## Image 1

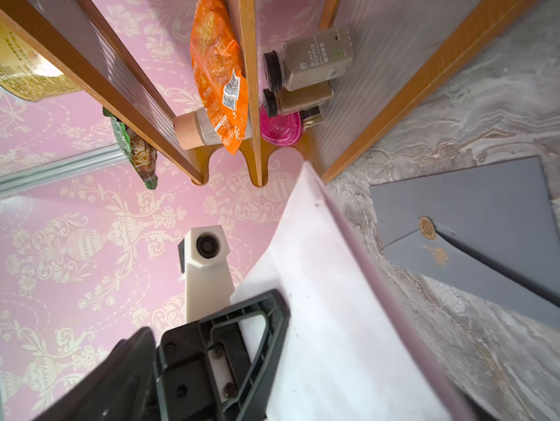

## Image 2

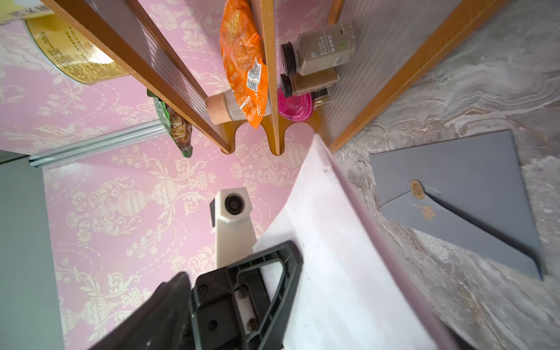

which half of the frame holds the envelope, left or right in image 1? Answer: Right.
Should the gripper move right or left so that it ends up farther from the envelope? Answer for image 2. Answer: Left.
